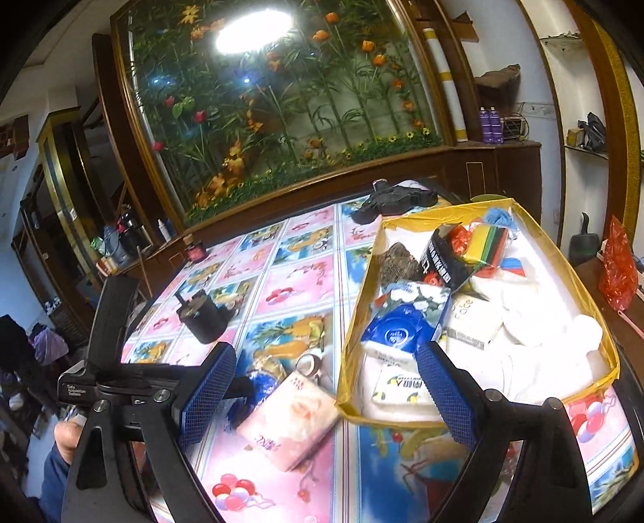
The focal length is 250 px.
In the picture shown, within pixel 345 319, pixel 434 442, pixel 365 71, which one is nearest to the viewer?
pixel 434 442

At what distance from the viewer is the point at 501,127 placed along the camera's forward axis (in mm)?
930

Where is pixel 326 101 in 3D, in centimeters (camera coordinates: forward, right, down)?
(113.9, 0.1, -98.4)

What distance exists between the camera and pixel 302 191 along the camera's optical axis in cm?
130.2

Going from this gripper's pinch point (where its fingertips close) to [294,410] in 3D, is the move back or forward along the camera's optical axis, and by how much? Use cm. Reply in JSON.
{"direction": "forward", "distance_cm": 4.9}

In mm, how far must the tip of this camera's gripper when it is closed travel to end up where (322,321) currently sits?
181

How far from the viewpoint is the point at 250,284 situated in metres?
0.456

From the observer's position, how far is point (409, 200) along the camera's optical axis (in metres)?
0.500

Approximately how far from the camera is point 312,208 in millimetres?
734

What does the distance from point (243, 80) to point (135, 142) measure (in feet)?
2.804

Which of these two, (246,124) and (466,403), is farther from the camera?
(246,124)

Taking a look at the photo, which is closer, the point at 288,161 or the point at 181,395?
the point at 181,395

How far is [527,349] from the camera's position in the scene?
0.151 meters

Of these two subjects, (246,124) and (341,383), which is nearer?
(341,383)

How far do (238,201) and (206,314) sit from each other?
48.38 inches

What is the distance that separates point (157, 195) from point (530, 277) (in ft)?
6.009

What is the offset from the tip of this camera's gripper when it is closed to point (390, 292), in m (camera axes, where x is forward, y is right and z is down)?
(0.089, 0.057, -0.023)

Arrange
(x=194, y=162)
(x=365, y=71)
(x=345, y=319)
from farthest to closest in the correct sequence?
1. (x=194, y=162)
2. (x=365, y=71)
3. (x=345, y=319)

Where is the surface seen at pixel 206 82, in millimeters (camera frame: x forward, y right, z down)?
(992, -703, -1143)

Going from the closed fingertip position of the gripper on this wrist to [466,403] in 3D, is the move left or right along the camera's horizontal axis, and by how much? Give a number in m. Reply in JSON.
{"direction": "right", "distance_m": 0.045}

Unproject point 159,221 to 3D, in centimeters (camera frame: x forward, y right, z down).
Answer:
(141.3, -115.6, -38.4)

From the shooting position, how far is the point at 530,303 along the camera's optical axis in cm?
15.2

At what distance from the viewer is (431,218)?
365 mm

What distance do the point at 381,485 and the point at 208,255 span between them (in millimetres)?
749

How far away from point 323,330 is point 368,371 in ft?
0.293

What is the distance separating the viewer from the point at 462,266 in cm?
21.1

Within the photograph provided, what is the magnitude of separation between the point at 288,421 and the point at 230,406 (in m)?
0.098
